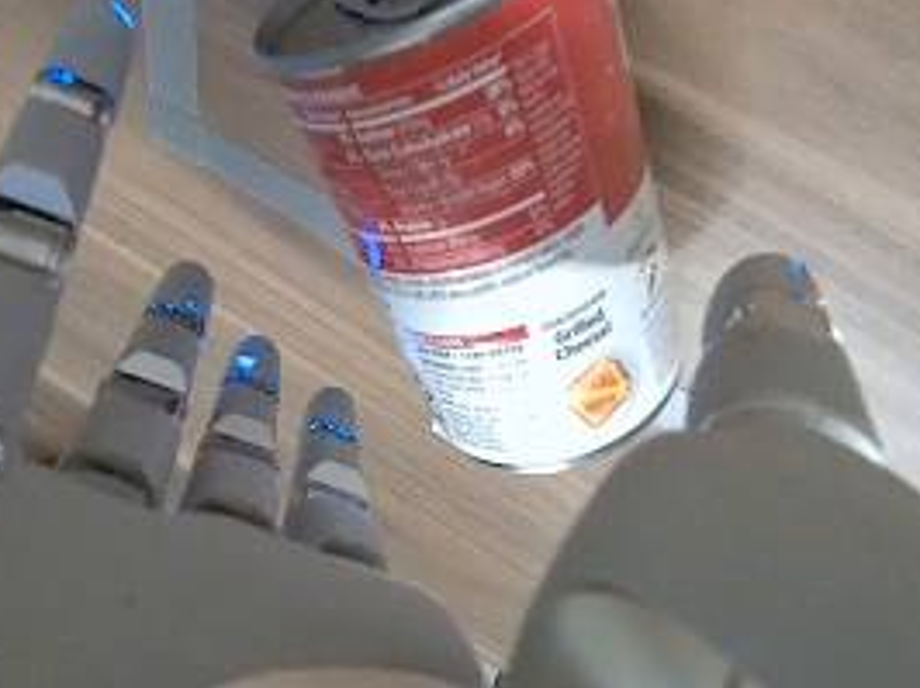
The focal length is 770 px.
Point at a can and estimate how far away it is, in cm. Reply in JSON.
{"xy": [447, 57], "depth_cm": 12.4}
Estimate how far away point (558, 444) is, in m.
0.170
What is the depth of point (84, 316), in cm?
39.4
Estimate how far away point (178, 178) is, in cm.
28.1
